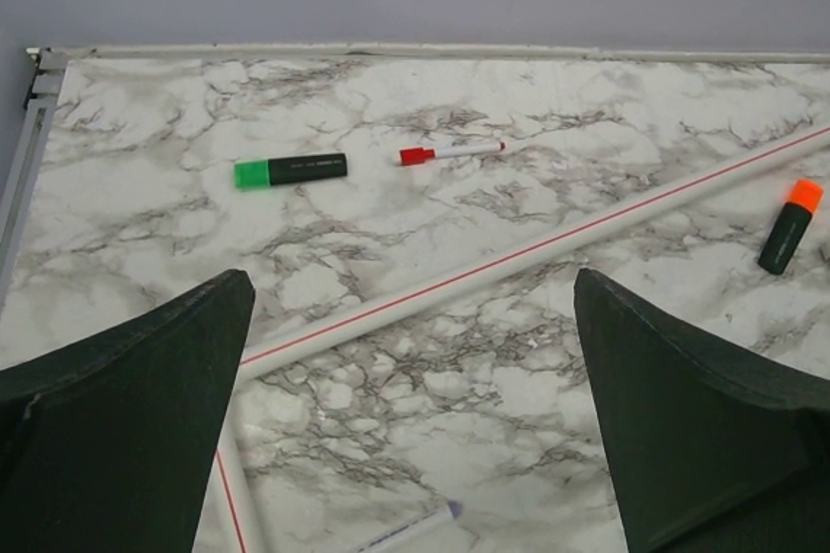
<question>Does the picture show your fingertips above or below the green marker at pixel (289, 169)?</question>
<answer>below</answer>
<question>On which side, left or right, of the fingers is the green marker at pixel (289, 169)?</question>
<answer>left</answer>
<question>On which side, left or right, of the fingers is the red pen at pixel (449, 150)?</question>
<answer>right</answer>
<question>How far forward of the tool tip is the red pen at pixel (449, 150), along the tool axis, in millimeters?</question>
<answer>329 mm</answer>
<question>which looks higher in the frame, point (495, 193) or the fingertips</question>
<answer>point (495, 193)</answer>
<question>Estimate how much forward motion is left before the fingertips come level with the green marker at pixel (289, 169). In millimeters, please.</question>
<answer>295 mm</answer>
